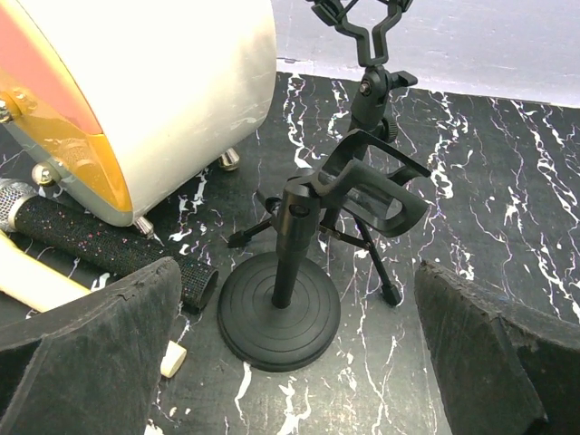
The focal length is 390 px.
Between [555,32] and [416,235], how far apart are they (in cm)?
36.5

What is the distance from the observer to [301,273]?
0.38 m

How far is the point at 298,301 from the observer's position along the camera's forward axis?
1.166 ft

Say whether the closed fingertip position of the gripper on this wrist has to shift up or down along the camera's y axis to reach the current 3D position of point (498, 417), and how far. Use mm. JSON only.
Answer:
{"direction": "down", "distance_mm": 25}

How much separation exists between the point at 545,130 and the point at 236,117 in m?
0.47

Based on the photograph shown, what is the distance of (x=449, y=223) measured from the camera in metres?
0.44

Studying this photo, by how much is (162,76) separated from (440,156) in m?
0.37

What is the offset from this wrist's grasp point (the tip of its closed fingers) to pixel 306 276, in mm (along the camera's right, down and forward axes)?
(14, 38, 224)

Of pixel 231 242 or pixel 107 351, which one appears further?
pixel 231 242

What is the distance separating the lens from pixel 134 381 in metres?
0.11

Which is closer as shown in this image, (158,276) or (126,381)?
(126,381)

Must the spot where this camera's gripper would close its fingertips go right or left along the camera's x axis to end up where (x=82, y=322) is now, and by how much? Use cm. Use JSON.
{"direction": "left", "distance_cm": 4.8}

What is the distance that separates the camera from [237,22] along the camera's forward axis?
0.28 m

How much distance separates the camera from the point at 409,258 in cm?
41.1

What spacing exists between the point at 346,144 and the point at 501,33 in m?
0.48

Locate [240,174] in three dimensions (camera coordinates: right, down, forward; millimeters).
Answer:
(-56, -49, 453)

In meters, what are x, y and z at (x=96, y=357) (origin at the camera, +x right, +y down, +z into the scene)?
(-0.044, 0.032, 0.090)

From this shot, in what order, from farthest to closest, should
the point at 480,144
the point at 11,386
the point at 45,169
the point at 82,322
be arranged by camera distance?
the point at 480,144 > the point at 45,169 > the point at 82,322 > the point at 11,386

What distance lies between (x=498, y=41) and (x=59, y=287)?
0.61 metres

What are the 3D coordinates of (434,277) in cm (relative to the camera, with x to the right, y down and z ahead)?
(4.7, 2.0, 12.6)

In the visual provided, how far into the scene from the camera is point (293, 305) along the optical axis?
352 mm

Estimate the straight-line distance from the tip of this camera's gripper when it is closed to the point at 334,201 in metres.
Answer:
0.05

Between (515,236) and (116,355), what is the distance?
0.46m

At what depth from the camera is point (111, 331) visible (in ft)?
0.32

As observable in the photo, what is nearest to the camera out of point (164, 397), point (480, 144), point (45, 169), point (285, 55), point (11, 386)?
point (11, 386)

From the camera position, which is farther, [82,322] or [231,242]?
[231,242]

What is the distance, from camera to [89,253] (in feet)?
1.15
